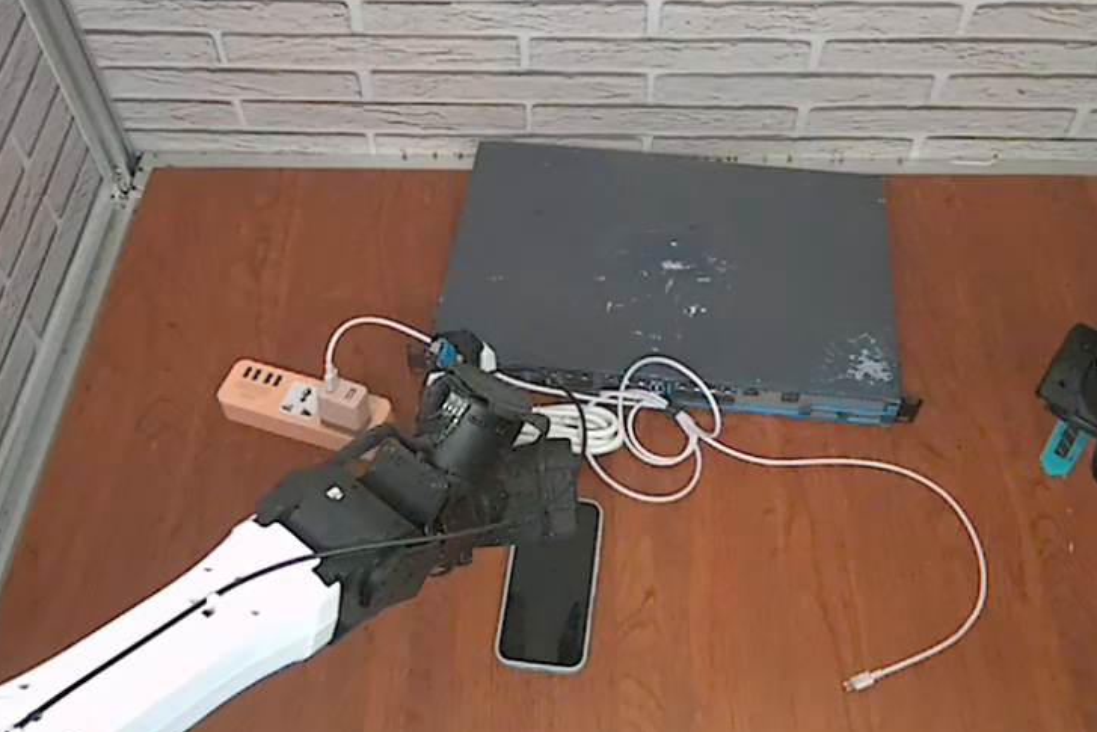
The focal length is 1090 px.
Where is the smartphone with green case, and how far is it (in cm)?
(550, 612), 108.5 cm
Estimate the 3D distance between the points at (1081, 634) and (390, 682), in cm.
56.2
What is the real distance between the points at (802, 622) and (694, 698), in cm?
11.1
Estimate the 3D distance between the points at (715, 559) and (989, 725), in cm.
24.6
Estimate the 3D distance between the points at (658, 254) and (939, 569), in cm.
39.4
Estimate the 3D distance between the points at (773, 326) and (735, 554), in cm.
22.1
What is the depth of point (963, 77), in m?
1.181
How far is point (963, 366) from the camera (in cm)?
107.0
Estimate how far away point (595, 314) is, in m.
1.054
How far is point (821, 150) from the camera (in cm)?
126.5
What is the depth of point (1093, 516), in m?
0.980
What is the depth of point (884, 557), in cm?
94.2
